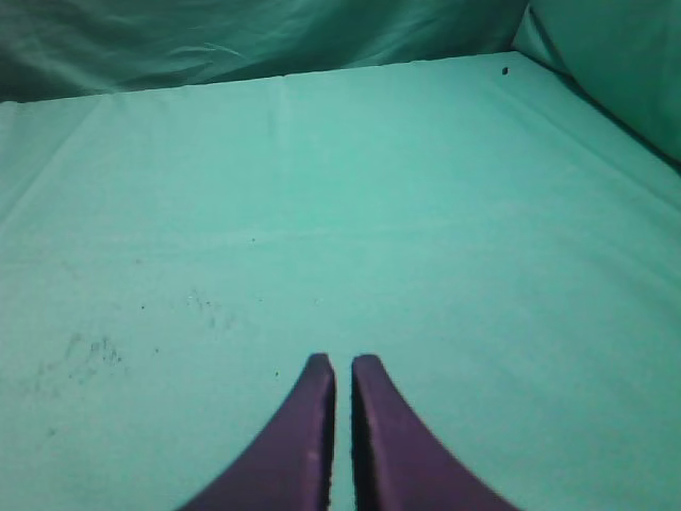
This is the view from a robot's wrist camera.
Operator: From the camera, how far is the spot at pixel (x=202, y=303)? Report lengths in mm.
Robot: 350 millimetres
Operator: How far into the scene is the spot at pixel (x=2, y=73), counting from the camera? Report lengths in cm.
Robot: 70.4 centimetres
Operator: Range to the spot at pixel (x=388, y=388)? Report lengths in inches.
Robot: 3.8 inches
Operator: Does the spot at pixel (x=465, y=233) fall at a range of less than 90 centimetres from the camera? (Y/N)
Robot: Y
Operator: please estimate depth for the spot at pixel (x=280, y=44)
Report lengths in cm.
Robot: 69.5 centimetres
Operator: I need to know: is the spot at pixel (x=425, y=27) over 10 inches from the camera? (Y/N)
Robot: Y
